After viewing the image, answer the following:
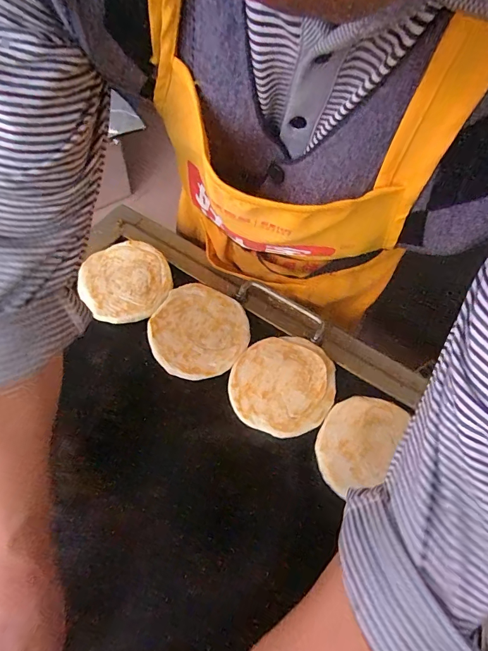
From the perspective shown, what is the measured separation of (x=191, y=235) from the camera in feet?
2.121

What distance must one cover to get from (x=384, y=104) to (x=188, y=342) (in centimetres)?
34.8

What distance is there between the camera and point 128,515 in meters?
0.469

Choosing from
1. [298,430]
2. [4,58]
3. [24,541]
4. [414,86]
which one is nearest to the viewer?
[414,86]

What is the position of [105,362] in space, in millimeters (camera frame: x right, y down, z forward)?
(-182, 49, 514)

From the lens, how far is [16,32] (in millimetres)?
211

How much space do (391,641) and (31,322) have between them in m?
0.313

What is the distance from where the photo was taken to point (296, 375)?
18.80 inches

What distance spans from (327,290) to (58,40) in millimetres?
424

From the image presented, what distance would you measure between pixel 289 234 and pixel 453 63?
14.5 cm

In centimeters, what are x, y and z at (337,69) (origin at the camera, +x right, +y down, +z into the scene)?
(5.1, -14.0, 21.3)

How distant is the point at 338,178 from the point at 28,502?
33.1 centimetres

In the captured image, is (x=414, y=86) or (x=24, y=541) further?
(x=24, y=541)

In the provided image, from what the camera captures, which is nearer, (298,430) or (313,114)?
(313,114)

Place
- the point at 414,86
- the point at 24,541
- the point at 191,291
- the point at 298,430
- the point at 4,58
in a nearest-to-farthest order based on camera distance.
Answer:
the point at 414,86
the point at 4,58
the point at 24,541
the point at 298,430
the point at 191,291

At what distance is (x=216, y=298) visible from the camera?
0.535m

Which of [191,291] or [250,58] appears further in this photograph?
[191,291]

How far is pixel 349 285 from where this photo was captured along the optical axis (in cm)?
55.6

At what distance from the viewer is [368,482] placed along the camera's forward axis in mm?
418

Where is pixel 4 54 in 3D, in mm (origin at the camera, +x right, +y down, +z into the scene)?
(-133, -151, 216)

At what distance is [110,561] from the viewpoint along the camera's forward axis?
439mm

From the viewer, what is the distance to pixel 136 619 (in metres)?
0.411

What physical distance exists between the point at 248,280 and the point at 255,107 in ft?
1.013
